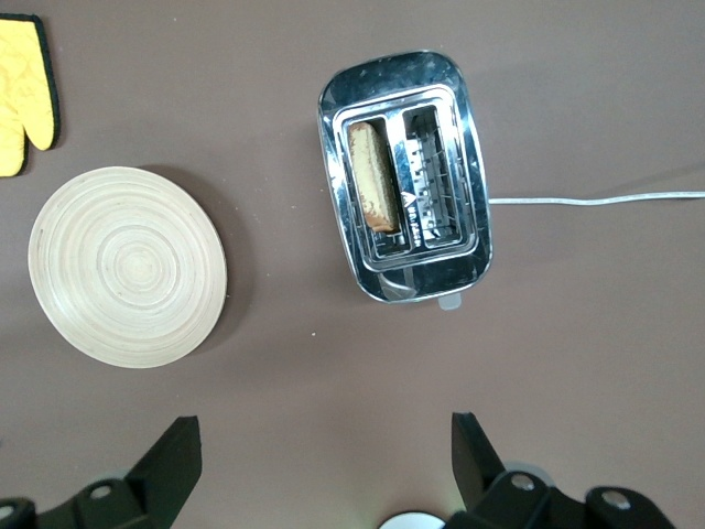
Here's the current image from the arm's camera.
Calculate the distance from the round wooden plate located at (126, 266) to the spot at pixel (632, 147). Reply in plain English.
Looks like 75.2 centimetres.
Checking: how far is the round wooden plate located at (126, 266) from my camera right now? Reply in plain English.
Estimated at 65.6 centimetres.
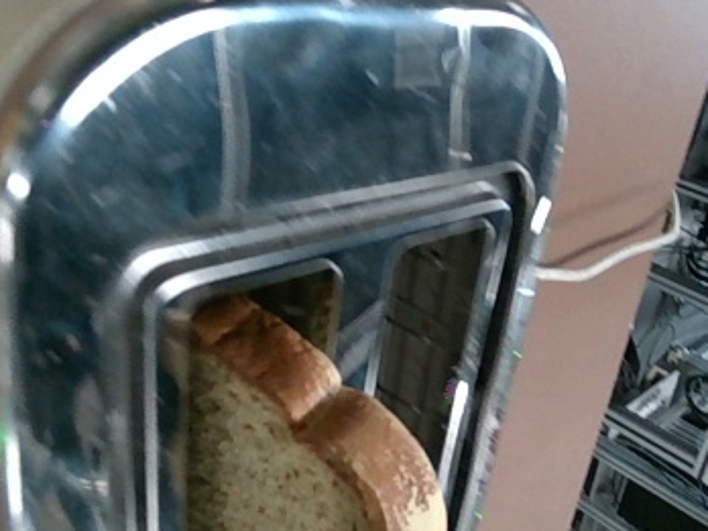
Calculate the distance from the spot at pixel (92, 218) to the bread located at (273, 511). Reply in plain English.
Looks like 7.1 centimetres.
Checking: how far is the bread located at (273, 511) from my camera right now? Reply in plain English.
Estimated at 15.8 centimetres.
